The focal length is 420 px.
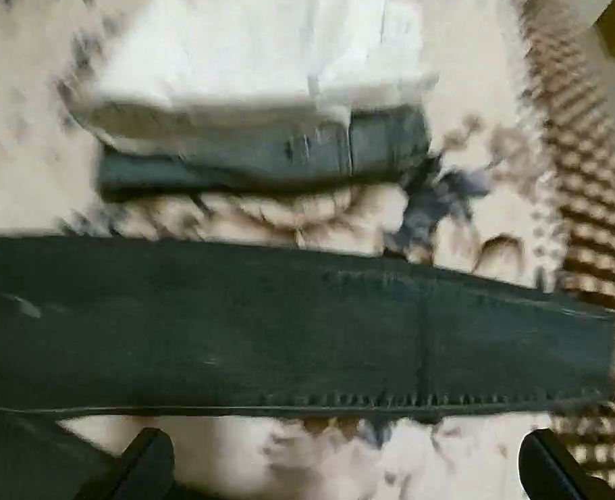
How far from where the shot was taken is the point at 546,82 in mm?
254

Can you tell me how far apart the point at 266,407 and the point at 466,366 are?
10.0 cm

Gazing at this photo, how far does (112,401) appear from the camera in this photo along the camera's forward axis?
0.17 meters

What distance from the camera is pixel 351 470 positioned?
174mm

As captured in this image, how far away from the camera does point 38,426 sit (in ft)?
0.53

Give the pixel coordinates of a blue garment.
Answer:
(268, 158)

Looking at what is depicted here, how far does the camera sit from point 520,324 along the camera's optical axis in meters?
0.20

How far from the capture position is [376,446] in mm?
178

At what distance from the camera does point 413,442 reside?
0.18 meters

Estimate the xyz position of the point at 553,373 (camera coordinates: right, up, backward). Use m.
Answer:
(0.133, -0.064, -0.190)

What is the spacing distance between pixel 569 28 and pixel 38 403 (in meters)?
0.47

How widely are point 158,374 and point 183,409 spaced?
0.02 meters

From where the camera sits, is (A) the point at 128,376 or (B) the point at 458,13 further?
(B) the point at 458,13

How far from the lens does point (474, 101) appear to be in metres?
0.24

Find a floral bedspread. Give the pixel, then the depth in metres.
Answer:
(322,462), 0.175 metres

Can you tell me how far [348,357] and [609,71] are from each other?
0.33 metres

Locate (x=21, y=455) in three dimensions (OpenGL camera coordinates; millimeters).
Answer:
(-148, -94, -153)

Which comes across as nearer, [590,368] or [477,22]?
[590,368]
